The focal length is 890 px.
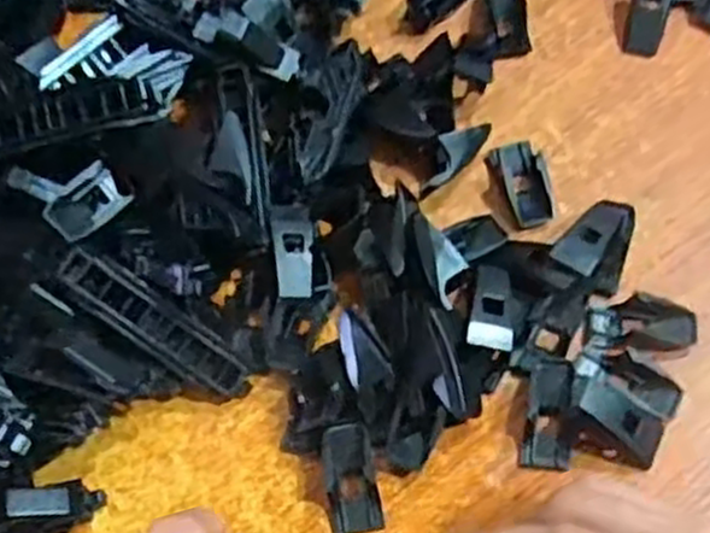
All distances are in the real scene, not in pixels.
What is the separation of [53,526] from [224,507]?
59 millimetres

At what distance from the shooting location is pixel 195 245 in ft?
1.139

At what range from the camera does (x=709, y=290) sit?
348mm

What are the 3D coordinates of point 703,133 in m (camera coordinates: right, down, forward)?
(0.152, -0.057, 0.387)

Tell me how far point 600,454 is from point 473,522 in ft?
0.178

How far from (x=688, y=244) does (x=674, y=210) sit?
0.66 inches

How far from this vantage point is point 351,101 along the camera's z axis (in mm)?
387

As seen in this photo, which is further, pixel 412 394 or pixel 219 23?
pixel 219 23

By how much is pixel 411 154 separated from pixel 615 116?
0.300 ft

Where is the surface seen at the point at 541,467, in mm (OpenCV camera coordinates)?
(69, 74, 316)

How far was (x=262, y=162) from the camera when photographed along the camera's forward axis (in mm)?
378

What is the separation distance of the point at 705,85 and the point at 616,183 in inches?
2.73

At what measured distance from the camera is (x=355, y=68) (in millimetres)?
396

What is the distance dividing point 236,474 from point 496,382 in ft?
0.341

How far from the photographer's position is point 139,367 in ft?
1.099

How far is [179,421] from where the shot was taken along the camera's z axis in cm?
34.6

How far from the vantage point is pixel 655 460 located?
31.1 centimetres

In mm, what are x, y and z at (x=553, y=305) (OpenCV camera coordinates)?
(80, 16, 350)

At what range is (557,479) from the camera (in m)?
0.313
